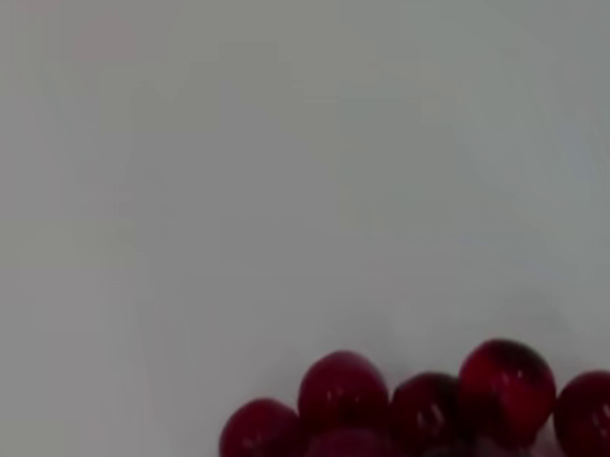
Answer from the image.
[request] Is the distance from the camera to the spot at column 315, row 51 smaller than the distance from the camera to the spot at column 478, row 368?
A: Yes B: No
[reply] B
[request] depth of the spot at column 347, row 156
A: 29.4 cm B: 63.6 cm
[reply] A
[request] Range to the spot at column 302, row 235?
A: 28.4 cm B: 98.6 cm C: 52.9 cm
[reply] A
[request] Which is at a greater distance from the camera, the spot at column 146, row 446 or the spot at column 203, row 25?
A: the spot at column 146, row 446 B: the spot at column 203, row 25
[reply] B
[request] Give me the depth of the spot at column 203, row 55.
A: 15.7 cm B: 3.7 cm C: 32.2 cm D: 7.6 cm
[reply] C
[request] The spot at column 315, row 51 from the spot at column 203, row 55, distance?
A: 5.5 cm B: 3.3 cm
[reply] B
